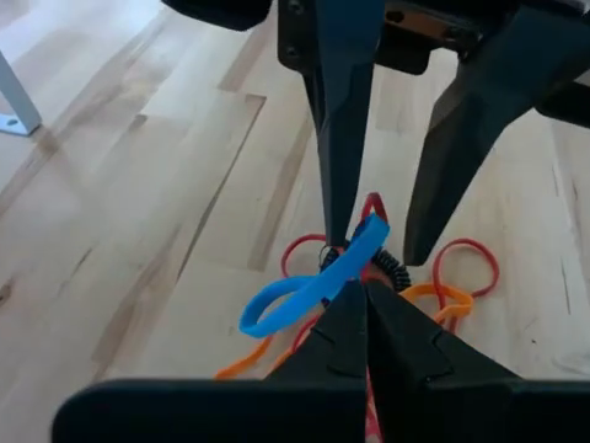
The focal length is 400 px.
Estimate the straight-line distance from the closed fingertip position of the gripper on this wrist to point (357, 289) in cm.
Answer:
1.2

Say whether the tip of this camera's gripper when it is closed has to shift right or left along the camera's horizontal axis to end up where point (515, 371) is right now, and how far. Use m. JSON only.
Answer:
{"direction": "right", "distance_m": 0.088}

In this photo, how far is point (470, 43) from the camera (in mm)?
125

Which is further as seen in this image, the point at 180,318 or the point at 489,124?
the point at 180,318

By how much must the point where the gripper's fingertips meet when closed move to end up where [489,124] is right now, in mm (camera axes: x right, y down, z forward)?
(37, -48, 4)

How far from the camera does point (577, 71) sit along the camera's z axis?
109 millimetres

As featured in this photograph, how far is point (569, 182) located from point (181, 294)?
261 millimetres

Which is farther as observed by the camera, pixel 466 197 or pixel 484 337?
pixel 466 197

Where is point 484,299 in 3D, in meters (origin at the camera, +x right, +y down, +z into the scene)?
(0.103, 0.042, 0.207)

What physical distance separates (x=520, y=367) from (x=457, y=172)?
0.423ft

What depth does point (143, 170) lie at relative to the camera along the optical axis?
0.274 m

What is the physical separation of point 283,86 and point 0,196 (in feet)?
0.688

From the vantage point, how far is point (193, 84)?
1.100 feet

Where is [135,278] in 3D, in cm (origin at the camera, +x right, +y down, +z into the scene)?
(-8.6, 3.1, 22.3)

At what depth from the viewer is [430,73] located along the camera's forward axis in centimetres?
34.1

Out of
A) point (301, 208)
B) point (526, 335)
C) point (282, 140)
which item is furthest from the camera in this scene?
point (282, 140)

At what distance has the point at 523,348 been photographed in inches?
7.48

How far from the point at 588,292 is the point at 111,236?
274 millimetres

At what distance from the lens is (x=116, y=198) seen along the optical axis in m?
0.259

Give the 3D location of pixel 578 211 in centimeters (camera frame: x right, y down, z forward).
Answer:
(18.5, -0.7, 24.3)

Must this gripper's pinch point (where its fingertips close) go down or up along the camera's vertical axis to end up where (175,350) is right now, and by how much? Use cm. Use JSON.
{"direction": "down", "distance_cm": 4.2}

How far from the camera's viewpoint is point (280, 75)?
0.340 meters

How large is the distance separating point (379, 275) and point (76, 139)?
0.763 feet

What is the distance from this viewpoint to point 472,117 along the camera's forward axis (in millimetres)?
111

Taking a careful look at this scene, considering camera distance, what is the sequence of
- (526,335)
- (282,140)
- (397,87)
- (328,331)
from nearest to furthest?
(328,331) < (526,335) < (282,140) < (397,87)

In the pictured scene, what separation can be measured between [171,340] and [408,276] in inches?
5.01

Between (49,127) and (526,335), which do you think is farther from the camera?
(49,127)
